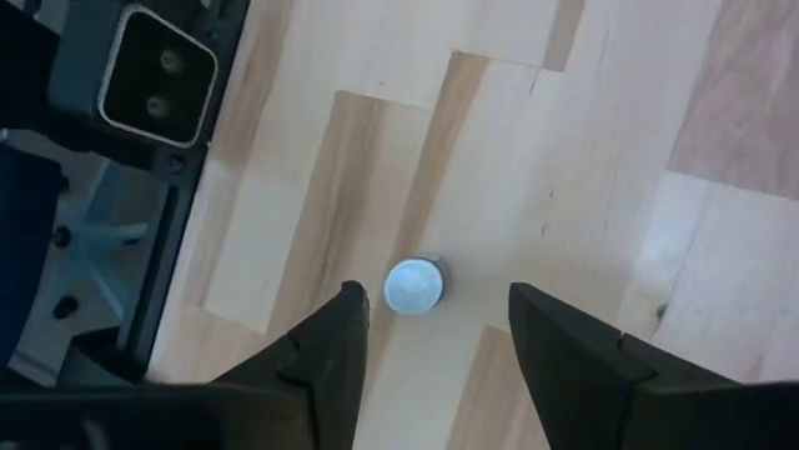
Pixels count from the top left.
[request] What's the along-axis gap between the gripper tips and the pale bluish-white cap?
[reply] roughly 17 mm
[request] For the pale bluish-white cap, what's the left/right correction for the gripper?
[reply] 6 mm left
